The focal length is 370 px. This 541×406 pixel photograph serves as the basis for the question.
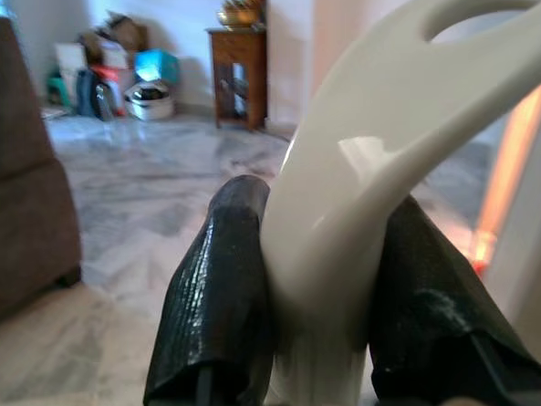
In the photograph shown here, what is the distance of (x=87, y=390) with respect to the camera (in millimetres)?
887

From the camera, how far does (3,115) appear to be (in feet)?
2.81

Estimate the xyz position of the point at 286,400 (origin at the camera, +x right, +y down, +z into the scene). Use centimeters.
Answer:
(0.3, 4.2, 7.9)

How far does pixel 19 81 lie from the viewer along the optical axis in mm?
872

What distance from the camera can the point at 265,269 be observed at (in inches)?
2.58

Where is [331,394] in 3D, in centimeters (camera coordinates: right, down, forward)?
(1.3, 4.0, 7.7)

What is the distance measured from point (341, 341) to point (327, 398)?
18mm

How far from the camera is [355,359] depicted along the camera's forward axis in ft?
0.24

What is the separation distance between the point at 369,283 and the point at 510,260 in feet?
2.94

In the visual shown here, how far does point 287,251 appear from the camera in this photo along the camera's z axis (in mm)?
61

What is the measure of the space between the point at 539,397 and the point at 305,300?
0.153 ft

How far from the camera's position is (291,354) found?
0.07 metres

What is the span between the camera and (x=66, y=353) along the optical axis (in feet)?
3.18

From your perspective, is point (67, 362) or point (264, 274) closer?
point (264, 274)

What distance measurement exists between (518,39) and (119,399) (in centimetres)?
102.5

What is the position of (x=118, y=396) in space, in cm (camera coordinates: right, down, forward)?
(-36.3, 46.0, 87.6)

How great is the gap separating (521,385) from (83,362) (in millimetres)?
1095

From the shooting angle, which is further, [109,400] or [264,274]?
[109,400]

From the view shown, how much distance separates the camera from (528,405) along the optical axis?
0.217ft
